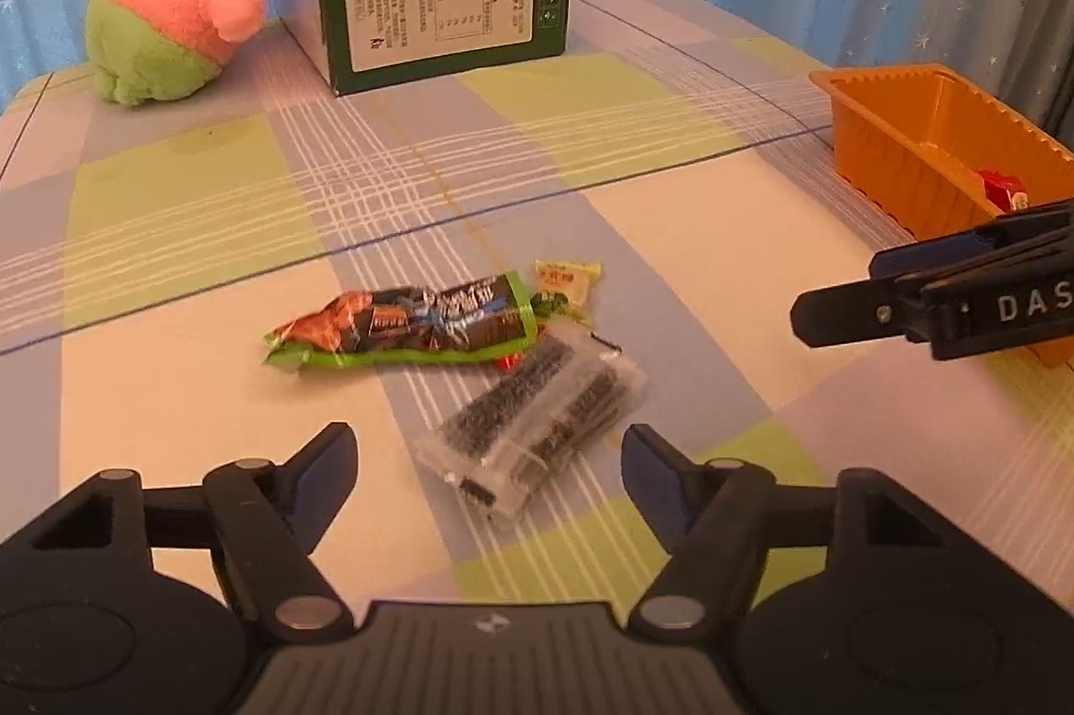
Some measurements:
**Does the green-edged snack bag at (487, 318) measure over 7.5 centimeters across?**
no

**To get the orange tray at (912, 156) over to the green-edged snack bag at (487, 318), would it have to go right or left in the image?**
left

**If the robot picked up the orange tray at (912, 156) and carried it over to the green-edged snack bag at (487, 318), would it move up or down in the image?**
down

